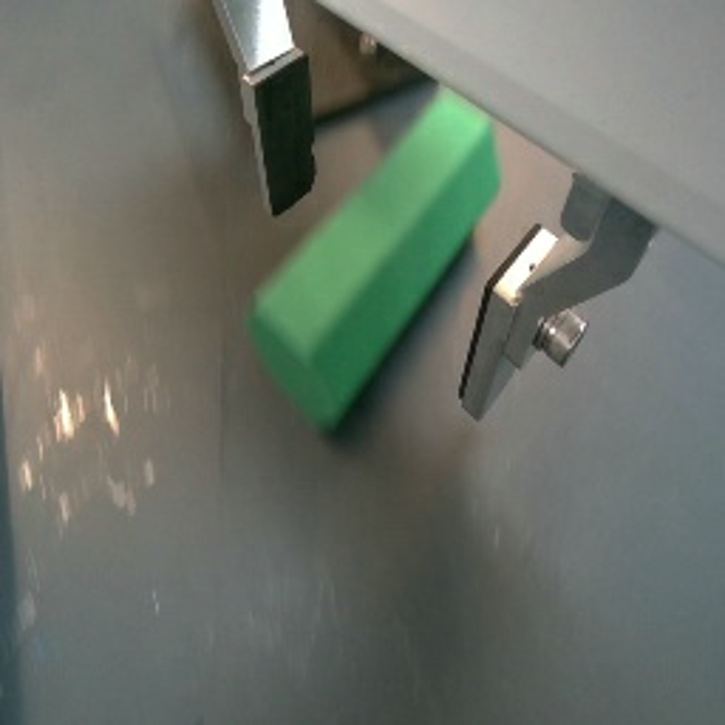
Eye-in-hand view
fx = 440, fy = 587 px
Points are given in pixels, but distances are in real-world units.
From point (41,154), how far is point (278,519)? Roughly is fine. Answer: I'd say 0.18 metres.
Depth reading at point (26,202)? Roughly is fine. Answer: About 0.19 metres.
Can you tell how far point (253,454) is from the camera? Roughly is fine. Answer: Somewhere near 0.15 metres.
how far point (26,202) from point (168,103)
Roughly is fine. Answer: My estimate is 0.07 metres.
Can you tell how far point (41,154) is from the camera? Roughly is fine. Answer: Depth: 0.21 metres.
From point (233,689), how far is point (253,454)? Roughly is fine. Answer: Estimated: 0.05 metres.
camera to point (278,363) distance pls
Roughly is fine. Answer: About 0.14 metres from the camera.
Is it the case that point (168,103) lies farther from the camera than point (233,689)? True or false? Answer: true
